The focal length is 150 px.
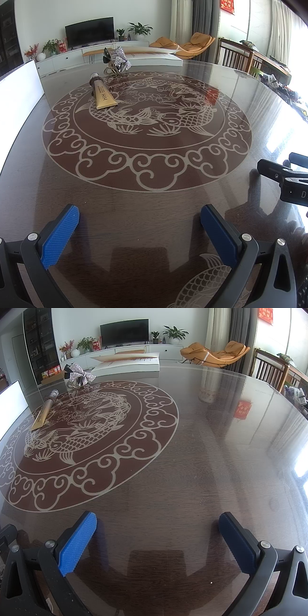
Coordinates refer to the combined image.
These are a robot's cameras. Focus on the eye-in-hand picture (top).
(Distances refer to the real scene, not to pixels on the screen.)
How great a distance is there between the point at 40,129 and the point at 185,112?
0.23 metres

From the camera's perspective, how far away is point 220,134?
0.615 ft

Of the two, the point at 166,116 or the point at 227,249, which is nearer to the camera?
the point at 227,249

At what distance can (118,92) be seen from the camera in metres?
0.25

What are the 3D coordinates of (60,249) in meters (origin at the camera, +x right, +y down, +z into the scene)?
(-0.057, 0.060, 0.063)

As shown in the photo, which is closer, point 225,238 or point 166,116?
point 225,238

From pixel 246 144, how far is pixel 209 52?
264.4 centimetres

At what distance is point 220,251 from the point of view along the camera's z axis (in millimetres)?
70

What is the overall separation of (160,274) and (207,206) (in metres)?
0.06

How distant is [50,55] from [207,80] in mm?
3046

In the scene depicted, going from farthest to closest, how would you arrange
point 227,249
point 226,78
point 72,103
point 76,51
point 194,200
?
point 76,51 > point 226,78 > point 72,103 > point 194,200 > point 227,249

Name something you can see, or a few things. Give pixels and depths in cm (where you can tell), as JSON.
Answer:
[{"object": "round dark glass-topped table", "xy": [141, 189]}, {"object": "silver sequined bow", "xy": [117, 60], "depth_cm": 27.7}, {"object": "koi-and-cloud medallion", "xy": [147, 132], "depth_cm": 17.6}, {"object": "gold cosmetic tube", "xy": [102, 93], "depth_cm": 22.2}]

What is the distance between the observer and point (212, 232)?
0.09 metres

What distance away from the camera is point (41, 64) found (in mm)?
1741

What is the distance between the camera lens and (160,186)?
0.13m

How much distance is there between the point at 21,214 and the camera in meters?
0.09

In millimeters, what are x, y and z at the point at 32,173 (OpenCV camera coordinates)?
(-139, 20, 123)

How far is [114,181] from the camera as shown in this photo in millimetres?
129
